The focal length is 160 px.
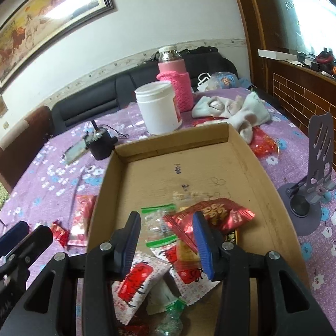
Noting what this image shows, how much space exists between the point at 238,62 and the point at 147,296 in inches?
72.70

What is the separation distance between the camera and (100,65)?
4.120ft

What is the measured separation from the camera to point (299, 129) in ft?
0.853

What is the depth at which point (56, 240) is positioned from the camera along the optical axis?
0.202 m

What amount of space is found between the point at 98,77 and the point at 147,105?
1.467 meters

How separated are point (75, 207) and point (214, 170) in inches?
9.70

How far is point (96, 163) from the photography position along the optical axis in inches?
13.37

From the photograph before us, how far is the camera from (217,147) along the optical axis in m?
0.263

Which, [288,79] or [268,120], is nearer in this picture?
[268,120]

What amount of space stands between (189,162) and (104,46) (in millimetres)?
1614

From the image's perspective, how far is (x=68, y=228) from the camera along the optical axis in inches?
8.47

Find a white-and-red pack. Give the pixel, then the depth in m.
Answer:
[137,282], 0.110 m

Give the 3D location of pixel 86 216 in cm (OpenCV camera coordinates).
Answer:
(-12.6, 7.3, 21.2)

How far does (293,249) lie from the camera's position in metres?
0.099

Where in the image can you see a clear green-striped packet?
(160,227)

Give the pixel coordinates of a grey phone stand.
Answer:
(315,176)

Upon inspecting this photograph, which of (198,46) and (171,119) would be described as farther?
(198,46)

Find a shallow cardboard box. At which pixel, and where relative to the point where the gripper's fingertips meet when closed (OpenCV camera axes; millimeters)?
(181,165), offset (21, -45, 122)

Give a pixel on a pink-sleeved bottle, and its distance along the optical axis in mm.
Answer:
(175, 75), 341 mm

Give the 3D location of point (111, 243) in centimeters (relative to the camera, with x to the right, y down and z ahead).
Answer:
(-3.2, 4.3, 7.9)

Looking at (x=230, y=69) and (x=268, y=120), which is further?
(x=230, y=69)

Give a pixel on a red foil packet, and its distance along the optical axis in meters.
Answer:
(227, 212), 0.138 meters

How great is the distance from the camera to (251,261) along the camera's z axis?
6.3 cm
